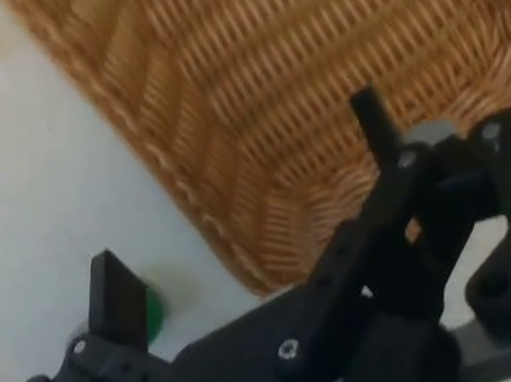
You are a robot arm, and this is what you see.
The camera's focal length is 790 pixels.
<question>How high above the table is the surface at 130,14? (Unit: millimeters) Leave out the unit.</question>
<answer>20</answer>
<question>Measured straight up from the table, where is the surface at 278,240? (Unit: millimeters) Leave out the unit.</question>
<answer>44</answer>
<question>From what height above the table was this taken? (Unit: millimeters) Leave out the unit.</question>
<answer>387</answer>
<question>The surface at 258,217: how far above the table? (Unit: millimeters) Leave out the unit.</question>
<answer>39</answer>
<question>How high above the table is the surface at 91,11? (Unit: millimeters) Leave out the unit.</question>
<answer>41</answer>
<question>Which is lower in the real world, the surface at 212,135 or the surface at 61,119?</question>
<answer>surface at 61,119</answer>
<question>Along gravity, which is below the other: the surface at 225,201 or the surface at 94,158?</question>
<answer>surface at 94,158</answer>
